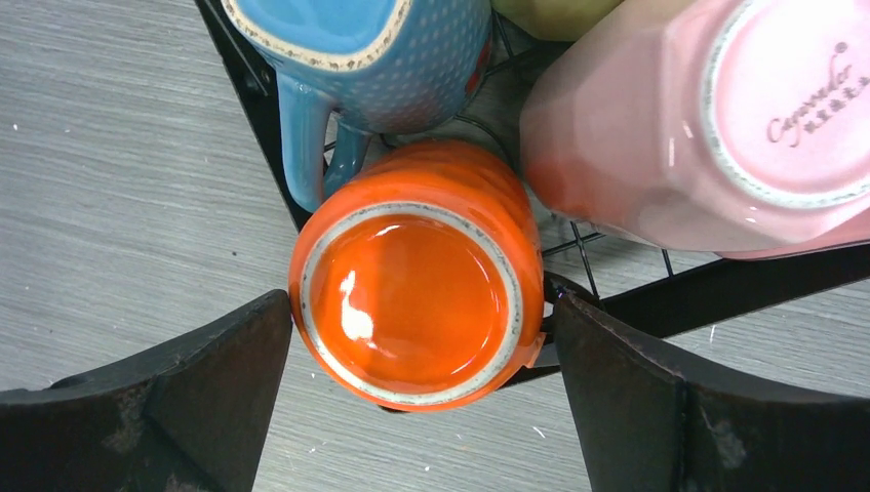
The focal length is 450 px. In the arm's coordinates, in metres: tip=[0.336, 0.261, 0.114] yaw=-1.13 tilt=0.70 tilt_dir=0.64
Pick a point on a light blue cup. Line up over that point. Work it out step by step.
Light blue cup: at (379, 60)
Where the gripper would land: (420, 305)
Gap right in the image ≈ -0.006 m
Gap up in the image ≈ 0.072 m
Image right, in the arm's axes = (cos(yaw), sin(yaw)) = (cos(-1.13), sin(-1.13)) = (0.427, -0.904)
Image up, in the arm's axes = (-sin(yaw), cos(yaw)) = (0.904, 0.427)
Move = gap right × image right + gap up × image up = -0.006 × (0.427, -0.904) + 0.072 × (0.904, 0.427) = (0.063, 0.036) m
Target = tip + move = (0.336, 0.261) + (0.063, 0.036) = (0.399, 0.297) m
Distance to move = √(0.063² + 0.036²) = 0.073 m
Lined up to begin with (within 0.02 m)? 0.073 ≥ 0.02, so no
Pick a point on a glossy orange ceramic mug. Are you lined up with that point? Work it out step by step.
Glossy orange ceramic mug: at (418, 267)
Where the gripper would land: (420, 305)
Gap right in the image ≈ 0.002 m
Gap up in the image ≈ 0.017 m
Image right, in the arm's axes = (cos(yaw), sin(yaw)) = (cos(-1.13), sin(-1.13)) = (0.427, -0.904)
Image up, in the arm's axes = (-sin(yaw), cos(yaw)) = (0.904, 0.427)
Move = gap right × image right + gap up × image up = 0.002 × (0.427, -0.904) + 0.017 × (0.904, 0.427) = (0.016, 0.005) m
Target = tip + move = (0.336, 0.261) + (0.016, 0.005) = (0.352, 0.266) m
Distance to move = √(0.016² + 0.005²) = 0.017 m
Lined up (within 0.02 m)? 0.017 < 0.02, so yes
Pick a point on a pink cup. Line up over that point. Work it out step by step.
Pink cup: at (696, 120)
Where the gripper would land: (420, 305)
Gap right in the image ≈ 0.065 m
Gap up in the image ≈ 0.056 m
Image right, in the arm's axes = (cos(yaw), sin(yaw)) = (cos(-1.13), sin(-1.13)) = (0.427, -0.904)
Image up, in the arm's axes = (-sin(yaw), cos(yaw)) = (0.904, 0.427)
Move = gap right × image right + gap up × image up = 0.065 × (0.427, -0.904) + 0.056 × (0.904, 0.427) = (0.078, -0.035) m
Target = tip + move = (0.336, 0.261) + (0.078, -0.035) = (0.414, 0.226) m
Distance to move = √(0.078² + (-0.035)²) = 0.085 m
Lined up to begin with (within 0.02 m)? 0.085 ≥ 0.02, so no
